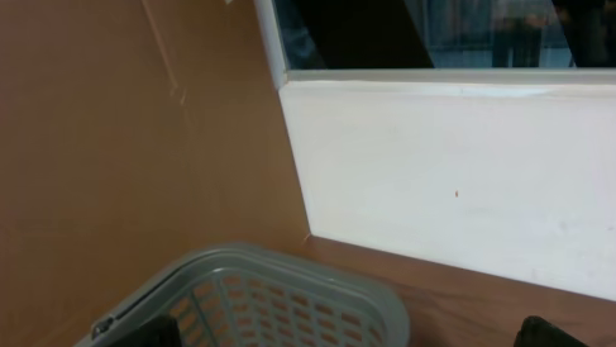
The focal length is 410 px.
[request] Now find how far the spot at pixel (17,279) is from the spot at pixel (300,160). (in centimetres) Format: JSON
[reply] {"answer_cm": 52.0}
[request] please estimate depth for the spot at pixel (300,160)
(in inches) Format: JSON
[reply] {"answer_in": 34.4}
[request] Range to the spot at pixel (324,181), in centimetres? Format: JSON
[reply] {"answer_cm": 86.4}
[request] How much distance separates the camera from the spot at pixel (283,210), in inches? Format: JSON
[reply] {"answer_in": 34.1}
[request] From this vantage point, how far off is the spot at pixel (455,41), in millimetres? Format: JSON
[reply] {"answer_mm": 639}
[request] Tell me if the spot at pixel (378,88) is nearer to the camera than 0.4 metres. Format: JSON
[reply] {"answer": false}
